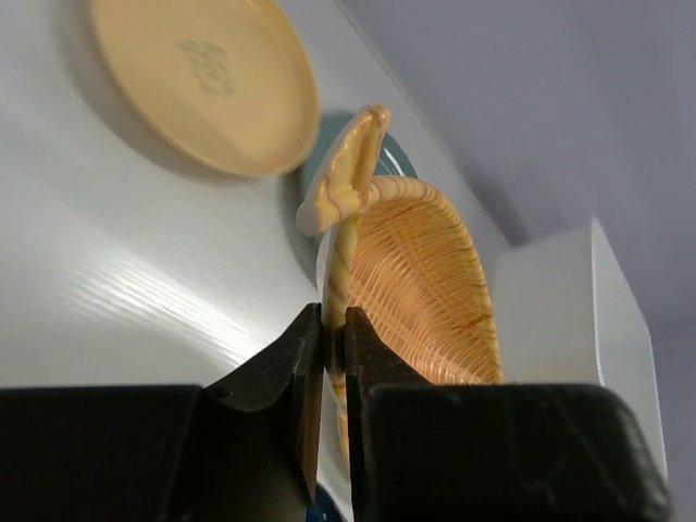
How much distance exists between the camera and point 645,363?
0.72 m

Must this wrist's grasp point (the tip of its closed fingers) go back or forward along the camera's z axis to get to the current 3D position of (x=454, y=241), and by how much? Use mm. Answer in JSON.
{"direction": "forward", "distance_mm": 62}

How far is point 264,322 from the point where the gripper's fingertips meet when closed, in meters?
0.20

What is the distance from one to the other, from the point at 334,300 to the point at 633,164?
0.66 metres

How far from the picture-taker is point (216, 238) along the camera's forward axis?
319mm

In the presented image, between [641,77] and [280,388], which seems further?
[641,77]

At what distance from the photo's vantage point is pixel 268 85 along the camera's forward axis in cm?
37.6

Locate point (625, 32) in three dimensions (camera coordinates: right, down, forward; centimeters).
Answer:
(31.0, -26.5, 47.5)

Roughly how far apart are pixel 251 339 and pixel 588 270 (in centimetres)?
42.1

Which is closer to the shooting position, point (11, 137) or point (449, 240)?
point (449, 240)

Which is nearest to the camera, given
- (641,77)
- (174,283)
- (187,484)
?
(187,484)

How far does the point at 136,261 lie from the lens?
0.896ft

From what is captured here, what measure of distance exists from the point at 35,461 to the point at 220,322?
289 millimetres

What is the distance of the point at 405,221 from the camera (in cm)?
19.2

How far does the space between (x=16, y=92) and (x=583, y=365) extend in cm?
54.1

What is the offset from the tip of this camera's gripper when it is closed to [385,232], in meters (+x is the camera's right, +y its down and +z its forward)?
(0.021, -0.032, 0.041)

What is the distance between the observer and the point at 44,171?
243 millimetres

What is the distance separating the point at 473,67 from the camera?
0.56 metres

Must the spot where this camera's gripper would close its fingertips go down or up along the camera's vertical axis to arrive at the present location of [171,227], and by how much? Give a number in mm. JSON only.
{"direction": "up", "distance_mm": 44}

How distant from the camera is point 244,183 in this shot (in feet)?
1.14

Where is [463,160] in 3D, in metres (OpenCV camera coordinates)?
(0.179, -0.169, 0.673)

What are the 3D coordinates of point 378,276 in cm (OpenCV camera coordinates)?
(1.3, 0.4, 19.6)

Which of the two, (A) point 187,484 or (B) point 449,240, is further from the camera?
(B) point 449,240

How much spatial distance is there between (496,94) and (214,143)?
423 mm

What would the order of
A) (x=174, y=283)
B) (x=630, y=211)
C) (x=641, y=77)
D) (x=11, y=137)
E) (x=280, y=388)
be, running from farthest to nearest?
(x=630, y=211) > (x=641, y=77) > (x=174, y=283) > (x=11, y=137) > (x=280, y=388)

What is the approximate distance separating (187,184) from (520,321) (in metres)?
0.44

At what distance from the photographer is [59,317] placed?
237mm
